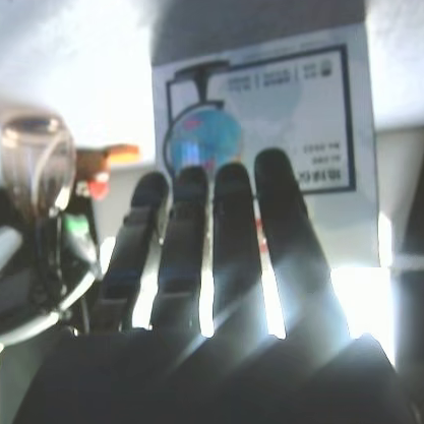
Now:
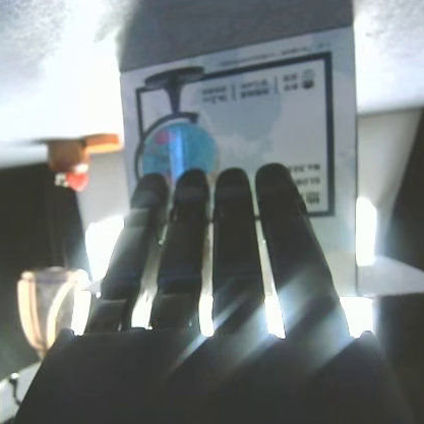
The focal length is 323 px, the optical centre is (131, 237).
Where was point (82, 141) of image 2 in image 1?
[105, 152]
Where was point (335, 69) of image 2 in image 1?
[350, 59]
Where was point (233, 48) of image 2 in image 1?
[256, 43]
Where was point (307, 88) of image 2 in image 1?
[325, 76]
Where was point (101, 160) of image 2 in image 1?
[119, 175]
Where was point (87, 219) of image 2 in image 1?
[104, 233]
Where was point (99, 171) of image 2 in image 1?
[117, 186]
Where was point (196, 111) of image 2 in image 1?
[222, 99]
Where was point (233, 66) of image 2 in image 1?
[256, 59]
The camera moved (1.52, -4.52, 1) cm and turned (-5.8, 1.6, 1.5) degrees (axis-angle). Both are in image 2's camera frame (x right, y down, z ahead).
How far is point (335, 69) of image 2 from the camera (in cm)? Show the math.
Match in image 1: (350, 59)
Lens distortion: too large to triangulate
Estimated depth ~ 20.1 cm
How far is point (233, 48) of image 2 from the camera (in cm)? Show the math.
Match in image 1: (256, 43)
Lens distortion: too large to triangulate
Estimated depth ~ 21.6 cm
